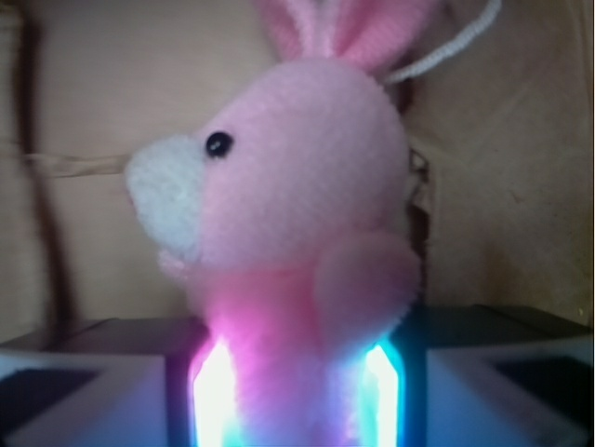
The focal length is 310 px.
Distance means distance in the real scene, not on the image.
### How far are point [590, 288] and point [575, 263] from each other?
1.1 centimetres

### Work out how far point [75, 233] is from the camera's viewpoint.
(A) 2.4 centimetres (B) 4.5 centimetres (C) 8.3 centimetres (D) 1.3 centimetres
C

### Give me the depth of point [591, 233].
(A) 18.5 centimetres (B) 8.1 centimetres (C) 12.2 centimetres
B

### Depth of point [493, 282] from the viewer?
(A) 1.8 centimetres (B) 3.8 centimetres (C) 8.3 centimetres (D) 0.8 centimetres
C

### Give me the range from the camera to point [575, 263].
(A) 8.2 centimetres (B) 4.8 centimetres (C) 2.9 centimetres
A

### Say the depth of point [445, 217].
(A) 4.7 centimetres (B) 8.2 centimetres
B

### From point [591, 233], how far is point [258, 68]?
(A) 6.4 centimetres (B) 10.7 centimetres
B

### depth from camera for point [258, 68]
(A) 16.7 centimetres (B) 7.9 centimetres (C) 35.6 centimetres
B

